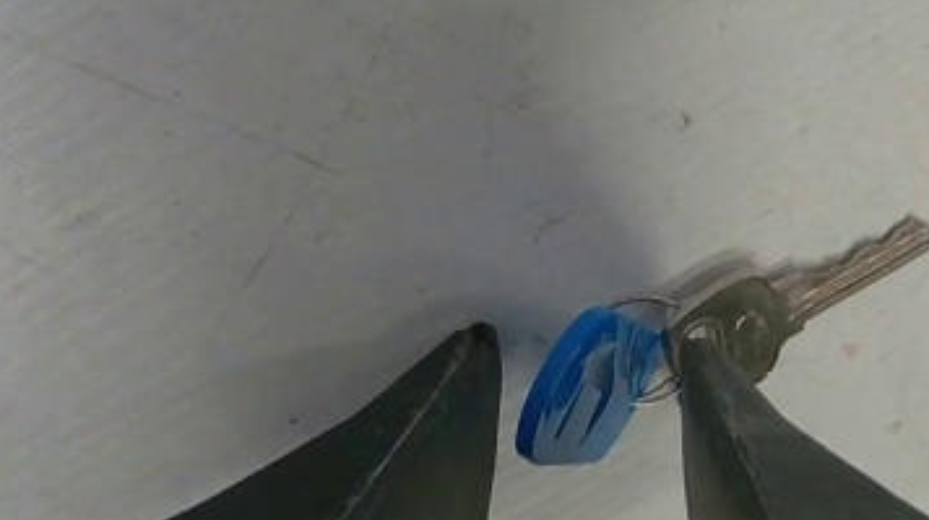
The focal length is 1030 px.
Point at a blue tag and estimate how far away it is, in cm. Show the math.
Position in the image: (589, 383)
Opposite edges: (541, 464), (631, 318)
Span in the image = sqrt((631 - 541)^2 + (464 - 318)^2) = 172 px
Actual span: about 2.3 cm
Depth = focal length * actual span / span in the image = 1030 * 2.3 / 172 = 13.8 cm
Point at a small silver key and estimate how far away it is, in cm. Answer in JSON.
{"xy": [753, 310], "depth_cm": 16.6}
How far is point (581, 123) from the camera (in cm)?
14.2
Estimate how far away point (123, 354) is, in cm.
13.2
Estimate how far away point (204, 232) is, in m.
0.129
